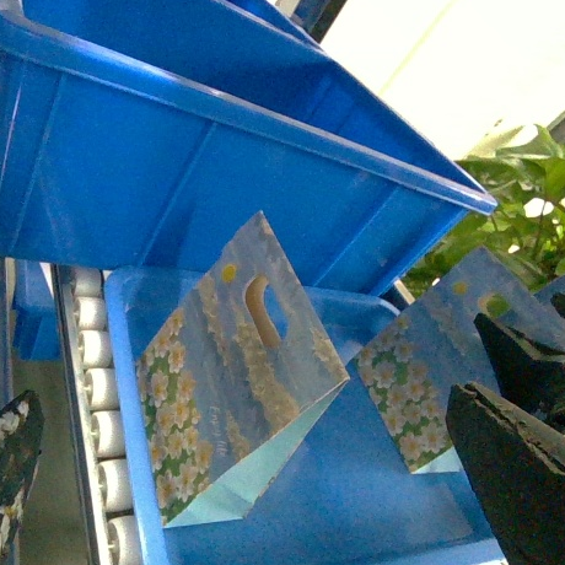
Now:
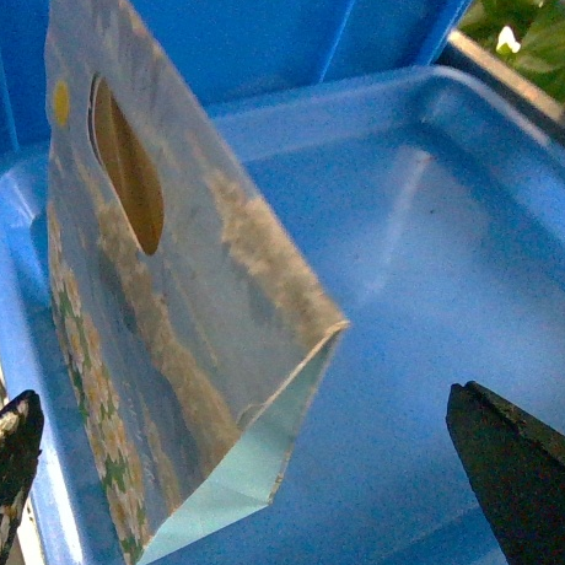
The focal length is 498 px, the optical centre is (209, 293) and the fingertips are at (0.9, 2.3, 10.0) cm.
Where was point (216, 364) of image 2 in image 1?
[296, 389]
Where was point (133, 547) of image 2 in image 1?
[176, 507]
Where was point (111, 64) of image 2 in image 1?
[272, 275]
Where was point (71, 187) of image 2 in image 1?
[221, 309]
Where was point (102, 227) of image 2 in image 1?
[239, 332]
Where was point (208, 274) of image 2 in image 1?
[302, 359]
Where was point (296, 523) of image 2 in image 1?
[256, 536]
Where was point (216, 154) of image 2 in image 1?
[315, 321]
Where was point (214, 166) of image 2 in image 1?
[314, 325]
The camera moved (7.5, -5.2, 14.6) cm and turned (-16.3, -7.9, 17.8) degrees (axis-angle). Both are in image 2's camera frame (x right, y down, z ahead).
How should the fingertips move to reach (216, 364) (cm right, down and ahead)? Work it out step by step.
Same point in image 1: (296, 389)
Lens distortion: small
Without the rotation = (296, 389) rotated by (16.3, 7.9, -17.8) degrees = (372, 206)
Disparity in y = 206 - 364 = -158 px
Pixels from centre = 206 - 293 = -87 px
Depth = (focal length * move down - pixels from centre * move ahead) / disparity = (498 * (-5.2) - (-87) * 14.6) / (-158) = (-2589.6 - (-1270.2)) / (-158) = -1319.4 / (-158) = 8.4 cm
Right of the camera = (x - centre x) * depth / focal length = (216 - 209) * 8.4 / 498 = 0.1 cm
Down from the camera = (y - centre y) * depth / focal length = (364 - 293) * 8.4 / 498 = 1.2 cm
Offset = (right, down, depth) - fingertips = (0.1, 1.2, 8.4) - (0.9, 2.3, 10.0) = (-0.8, -1.1, -1.6) cm
Between the fingers? maybe
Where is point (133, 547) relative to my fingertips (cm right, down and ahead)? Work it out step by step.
Same point in image 1: (176, 507)
Lens distortion: small
Without the rotation = (176, 507) rotated by (16.3, 7.9, -17.8) degrees = (286, 346)
Disparity in y = 346 - 547 = -201 px
Pixels from centre = 346 - 293 = 53 px
Depth = (focal length * move down - pixels from centre * move ahead) / disparity = (498 * (-5.2) - 53 * 14.6) / (-201) = (-2589.6 - 773.8) / (-201) = -3363.4 / (-201) = 16.7 cm
Right of the camera = (x - centre x) * depth / focal length = (133 - 209) * 16.7 / 498 = -2.5 cm
Down from the camera = (y - centre y) * depth / focal length = (547 - 293) * 16.7 / 498 = 8.5 cm
Offset = (right, down, depth) - fingertips = (-2.5, 8.5, 16.7) - (0.9, 2.3, 10.0) = (-3.4, 6.2, 6.7) cm
Between the fingers? no
